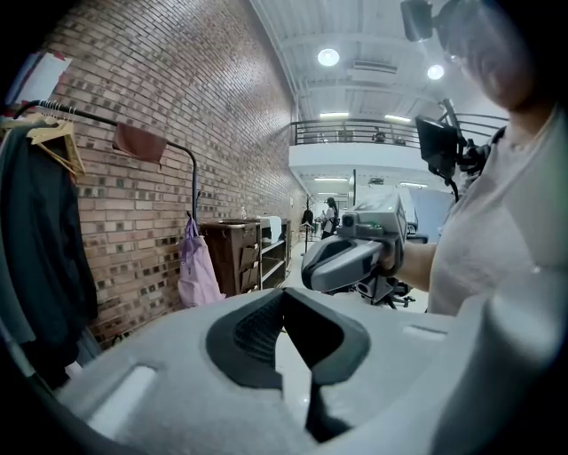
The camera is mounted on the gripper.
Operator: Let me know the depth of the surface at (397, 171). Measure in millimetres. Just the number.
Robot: 2961
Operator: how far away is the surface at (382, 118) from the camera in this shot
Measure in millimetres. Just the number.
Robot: 3427
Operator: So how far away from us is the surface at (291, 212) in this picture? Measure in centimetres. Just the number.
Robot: 408.9
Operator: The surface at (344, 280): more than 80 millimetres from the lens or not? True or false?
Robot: True.
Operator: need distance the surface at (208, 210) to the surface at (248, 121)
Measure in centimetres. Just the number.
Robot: 139.7
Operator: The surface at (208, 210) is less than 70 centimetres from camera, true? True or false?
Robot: False.
